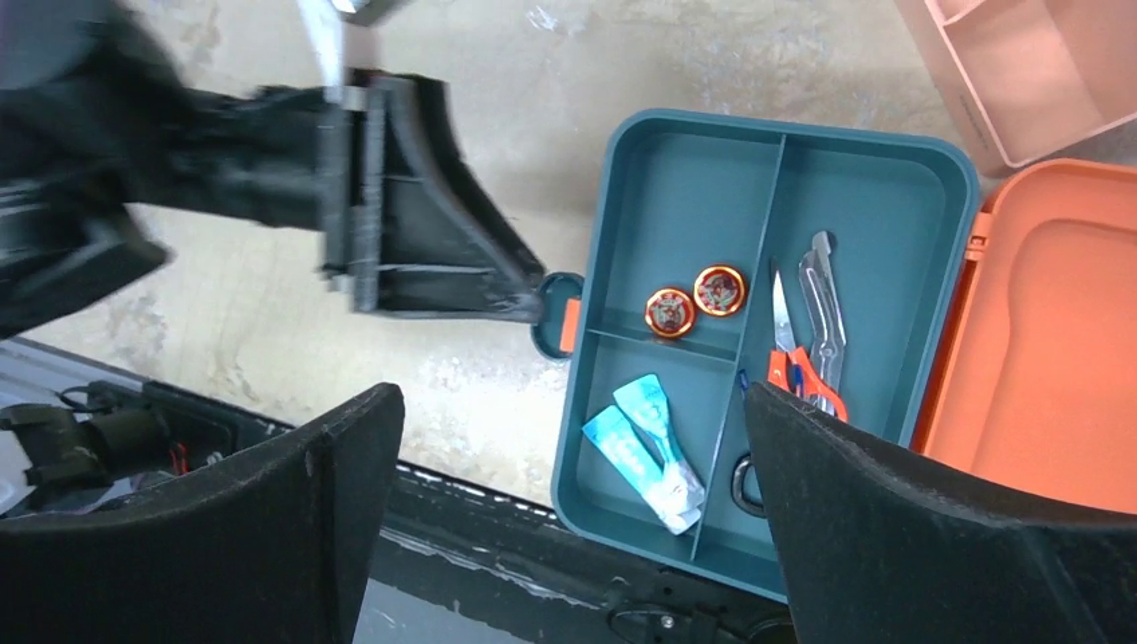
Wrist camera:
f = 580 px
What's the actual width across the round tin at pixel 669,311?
about 1.0 in
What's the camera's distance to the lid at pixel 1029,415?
about 10.6 in
